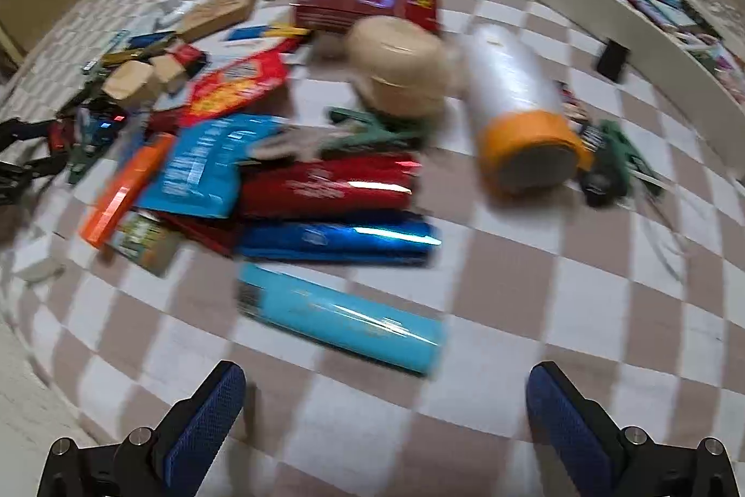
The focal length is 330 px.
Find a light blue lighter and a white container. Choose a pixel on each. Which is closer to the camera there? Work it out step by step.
Light blue lighter: pixel (340, 318), depth: about 12.1 cm
White container: pixel (629, 54), depth: about 17.8 cm
Compare the depths: 12.1 < 17.8
Closer: light blue lighter
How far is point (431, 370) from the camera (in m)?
0.120
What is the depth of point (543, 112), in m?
0.115
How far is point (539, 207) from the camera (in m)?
0.142
